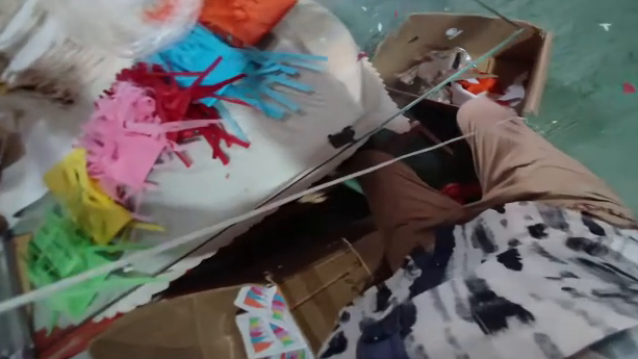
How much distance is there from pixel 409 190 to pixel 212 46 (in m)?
0.494

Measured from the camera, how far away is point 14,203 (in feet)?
2.878

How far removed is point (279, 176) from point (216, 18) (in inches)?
13.61

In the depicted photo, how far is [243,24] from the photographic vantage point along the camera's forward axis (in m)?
0.483

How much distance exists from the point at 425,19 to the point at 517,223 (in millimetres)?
789

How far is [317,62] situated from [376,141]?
1.557 feet

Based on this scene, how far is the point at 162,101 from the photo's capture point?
539 millimetres

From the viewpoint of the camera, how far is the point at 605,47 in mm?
840

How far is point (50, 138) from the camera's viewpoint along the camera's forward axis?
855mm

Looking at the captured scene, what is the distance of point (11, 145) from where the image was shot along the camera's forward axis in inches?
34.95

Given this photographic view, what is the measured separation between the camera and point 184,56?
1.757 feet

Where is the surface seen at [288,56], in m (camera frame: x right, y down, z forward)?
(-0.048, -0.246, 0.472)

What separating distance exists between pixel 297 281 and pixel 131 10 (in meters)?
0.687

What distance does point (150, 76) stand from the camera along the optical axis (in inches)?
22.47

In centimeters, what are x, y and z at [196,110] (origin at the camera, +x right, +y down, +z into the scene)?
(-19.8, -15.1, 56.1)

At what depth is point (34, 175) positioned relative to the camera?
870 mm

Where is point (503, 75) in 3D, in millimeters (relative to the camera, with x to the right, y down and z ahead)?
(656, -478, 1001)

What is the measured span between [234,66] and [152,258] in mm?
434
